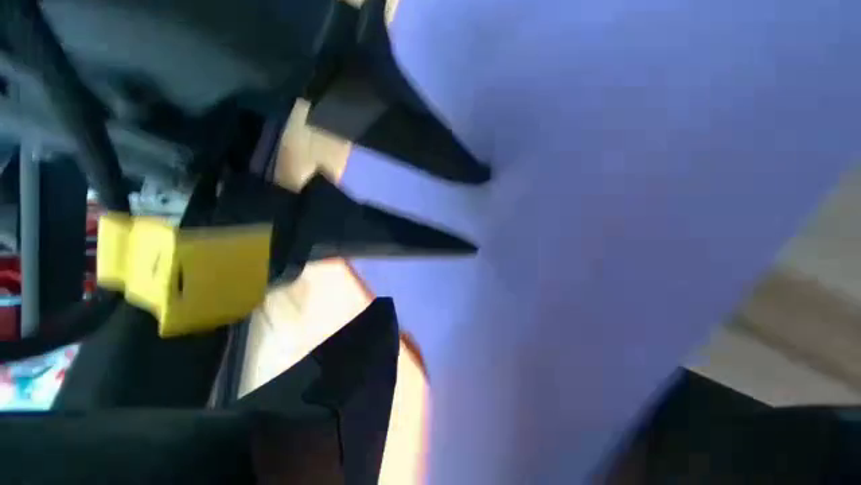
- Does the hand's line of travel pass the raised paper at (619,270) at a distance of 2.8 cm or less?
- no
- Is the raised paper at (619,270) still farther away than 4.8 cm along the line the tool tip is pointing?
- no
